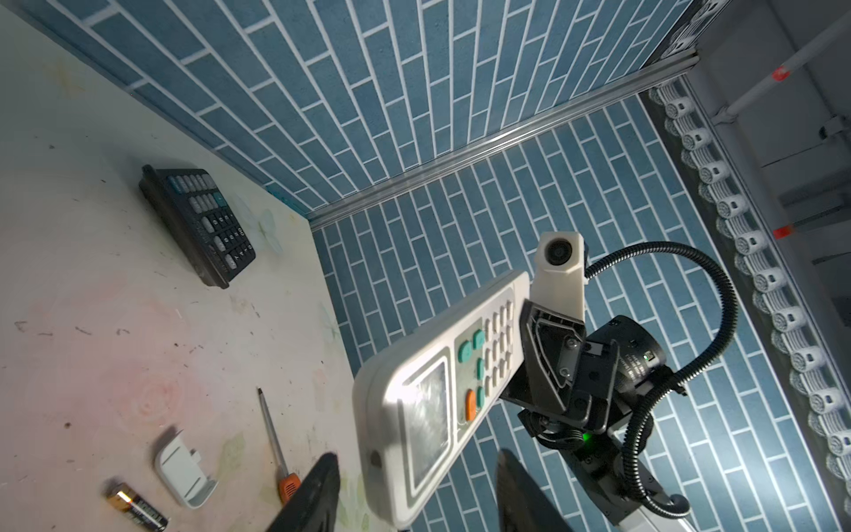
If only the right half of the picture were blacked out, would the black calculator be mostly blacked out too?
no
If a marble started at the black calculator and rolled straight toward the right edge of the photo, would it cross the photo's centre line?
yes
